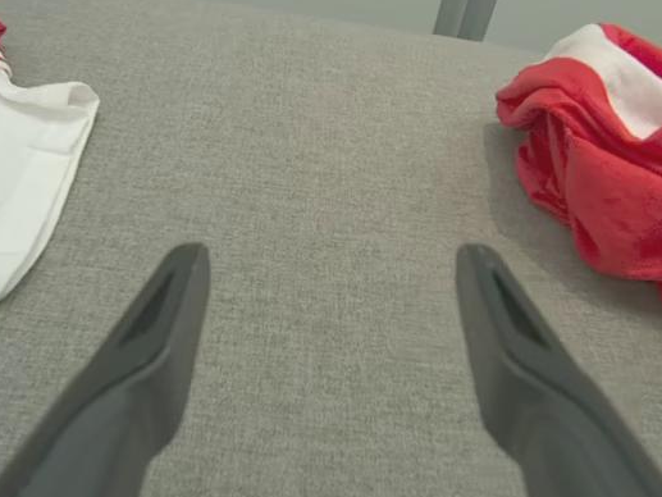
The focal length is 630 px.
Compared with the spot at pixel (565, 431), the spot at pixel (168, 49) is farther from the lens by 10in.
Judging by eye, the spot at pixel (482, 156) is 12in from the camera.
The estimated distance from the spot at pixel (364, 51) to the spot at pixel (45, 491) is 14in.
Along the camera's viewing axis, the spot at pixel (412, 28) is 30in out.
In this image, the depth of the spot at pixel (364, 51) is roughly 15in.
The spot at pixel (247, 395) is at a depth of 7in.
